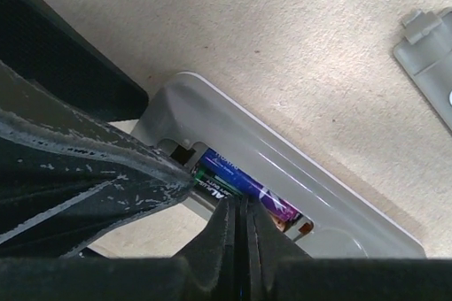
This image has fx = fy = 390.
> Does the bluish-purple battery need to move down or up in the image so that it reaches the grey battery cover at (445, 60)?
up
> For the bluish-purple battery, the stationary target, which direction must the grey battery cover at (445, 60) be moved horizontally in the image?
left
